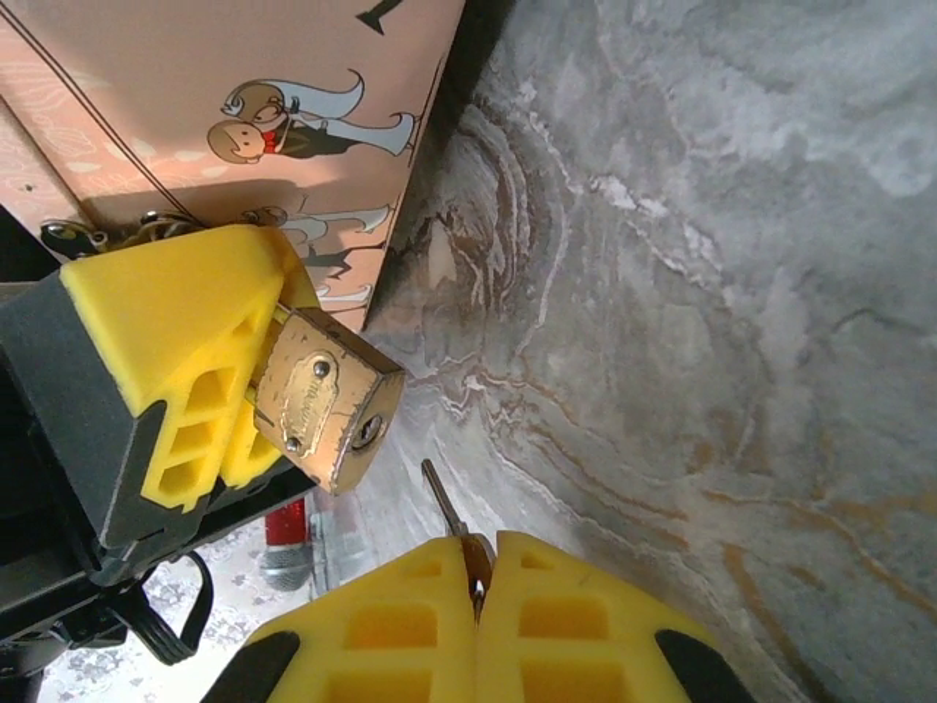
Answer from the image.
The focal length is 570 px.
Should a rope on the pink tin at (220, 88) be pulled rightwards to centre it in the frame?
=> yes
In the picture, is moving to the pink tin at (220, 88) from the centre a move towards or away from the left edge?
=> towards
